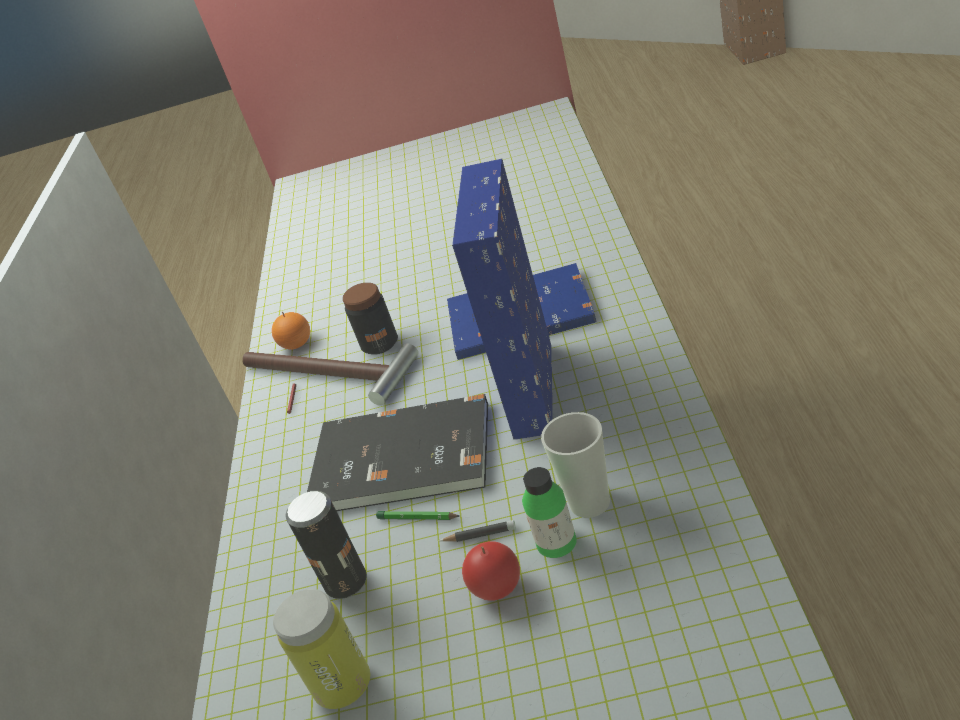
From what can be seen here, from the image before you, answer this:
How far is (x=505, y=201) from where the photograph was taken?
1.207 m

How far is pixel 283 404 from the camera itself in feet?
4.851

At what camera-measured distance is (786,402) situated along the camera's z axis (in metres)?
2.528

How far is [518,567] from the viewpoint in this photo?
1.074 m

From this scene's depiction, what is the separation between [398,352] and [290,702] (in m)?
0.568

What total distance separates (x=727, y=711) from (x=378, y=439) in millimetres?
594

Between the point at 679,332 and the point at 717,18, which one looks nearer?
the point at 679,332

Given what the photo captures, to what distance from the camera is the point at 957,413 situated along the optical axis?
2354mm

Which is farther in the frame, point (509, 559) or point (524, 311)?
point (524, 311)

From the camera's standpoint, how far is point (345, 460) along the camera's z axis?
4.298 feet

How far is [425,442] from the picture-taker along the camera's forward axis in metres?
1.298

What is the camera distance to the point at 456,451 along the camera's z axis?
1268 millimetres

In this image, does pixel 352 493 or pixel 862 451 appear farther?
pixel 862 451

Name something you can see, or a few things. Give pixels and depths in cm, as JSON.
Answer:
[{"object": "box", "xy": [504, 296], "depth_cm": 114.6}, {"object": "hammer", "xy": [342, 369], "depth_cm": 147.4}]

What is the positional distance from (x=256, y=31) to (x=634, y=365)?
111.0 cm

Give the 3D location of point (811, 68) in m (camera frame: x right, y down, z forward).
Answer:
(1.343, -1.181, 3.969)

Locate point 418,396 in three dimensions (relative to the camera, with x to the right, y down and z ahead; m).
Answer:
(-0.089, 0.053, 1.411)

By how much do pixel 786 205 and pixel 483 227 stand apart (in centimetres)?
237.5
